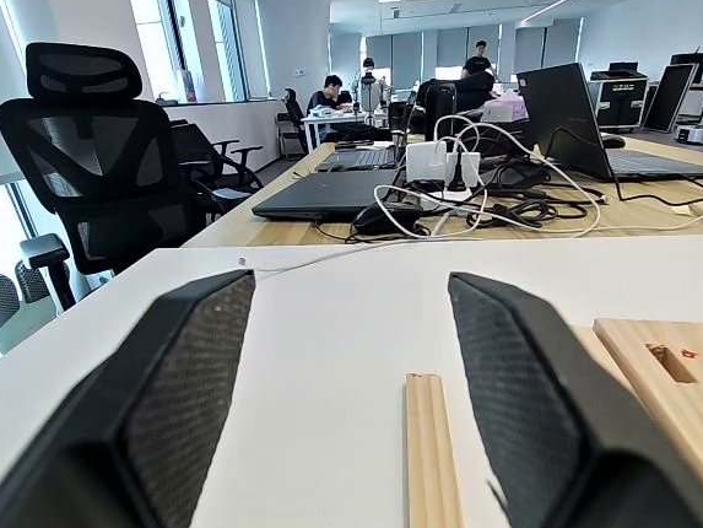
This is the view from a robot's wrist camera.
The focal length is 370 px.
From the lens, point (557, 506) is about 0.054 metres away.
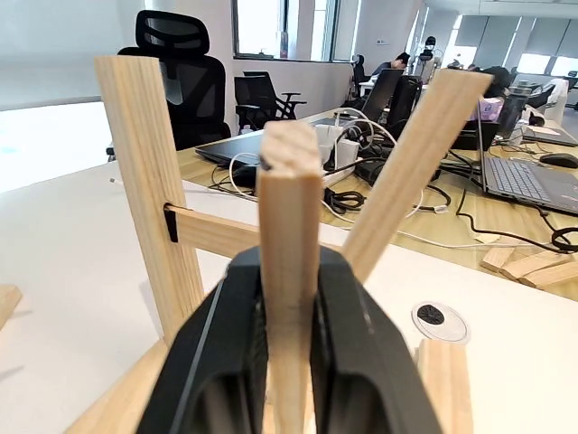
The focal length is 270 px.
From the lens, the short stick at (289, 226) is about 0.061 metres away.
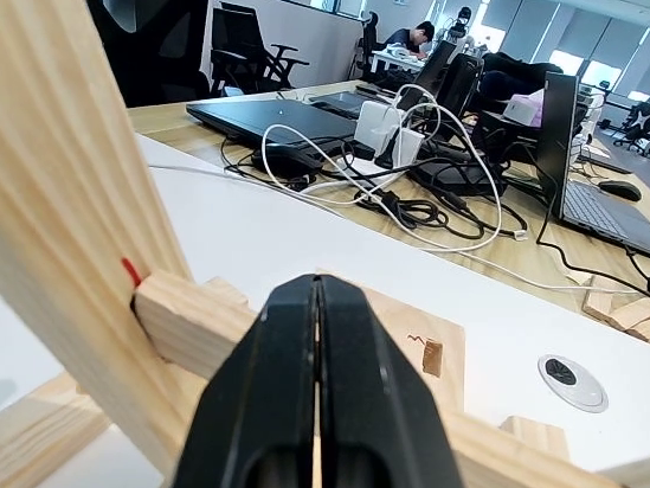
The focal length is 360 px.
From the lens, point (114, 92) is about 0.105 metres away.
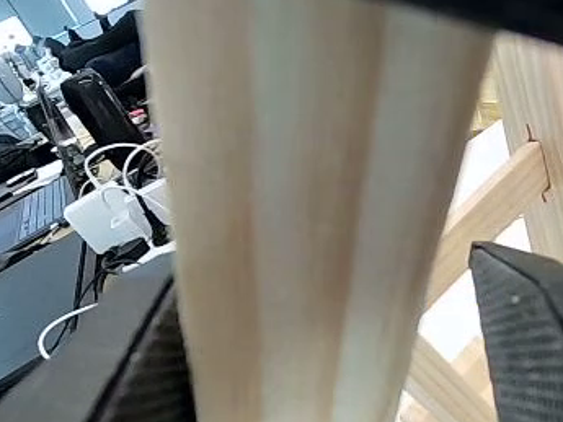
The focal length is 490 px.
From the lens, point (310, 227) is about 0.063 metres away.
